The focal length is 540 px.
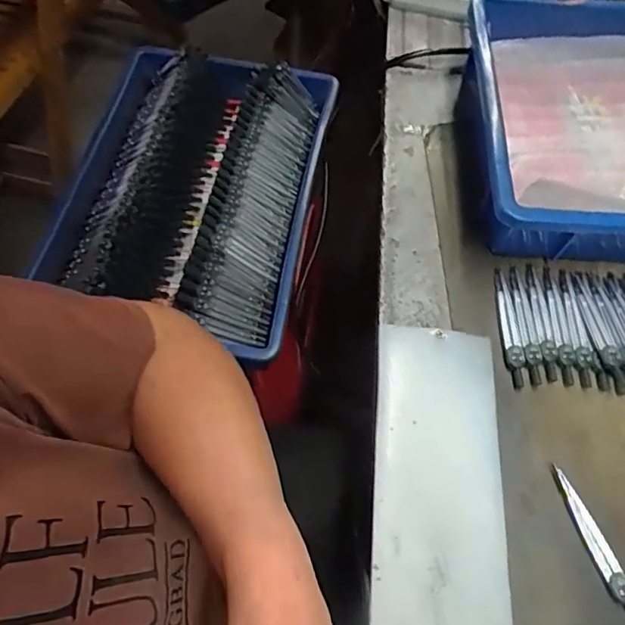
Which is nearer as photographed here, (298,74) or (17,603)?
(17,603)

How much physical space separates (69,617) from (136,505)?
0.057m

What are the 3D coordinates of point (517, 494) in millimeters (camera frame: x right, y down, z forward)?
(151, 134, 400)

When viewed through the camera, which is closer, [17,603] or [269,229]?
[17,603]

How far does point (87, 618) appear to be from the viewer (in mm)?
237

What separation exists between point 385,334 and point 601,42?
1.328 ft

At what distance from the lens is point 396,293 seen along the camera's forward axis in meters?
0.474

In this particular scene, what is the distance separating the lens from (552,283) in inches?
19.01

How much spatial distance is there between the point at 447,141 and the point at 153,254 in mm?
336

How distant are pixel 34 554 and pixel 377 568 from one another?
0.229 metres

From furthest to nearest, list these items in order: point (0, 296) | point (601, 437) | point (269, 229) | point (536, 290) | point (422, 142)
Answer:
point (269, 229)
point (422, 142)
point (536, 290)
point (601, 437)
point (0, 296)

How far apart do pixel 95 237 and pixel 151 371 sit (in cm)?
34.4

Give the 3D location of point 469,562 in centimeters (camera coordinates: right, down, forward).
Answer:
(10.7, 17.1, 37.1)

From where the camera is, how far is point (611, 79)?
0.583 meters

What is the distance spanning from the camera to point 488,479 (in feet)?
1.319

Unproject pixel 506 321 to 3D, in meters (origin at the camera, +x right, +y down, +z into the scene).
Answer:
(0.164, 0.008, 0.458)

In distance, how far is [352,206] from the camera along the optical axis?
50.54 inches

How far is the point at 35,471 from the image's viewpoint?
0.225 m

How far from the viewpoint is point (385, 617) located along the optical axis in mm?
350

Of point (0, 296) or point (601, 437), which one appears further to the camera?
point (601, 437)

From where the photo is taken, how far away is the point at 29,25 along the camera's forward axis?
3.475 feet

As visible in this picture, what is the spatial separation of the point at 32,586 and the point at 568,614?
335mm

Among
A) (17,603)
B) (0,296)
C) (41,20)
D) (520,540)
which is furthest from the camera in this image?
(41,20)
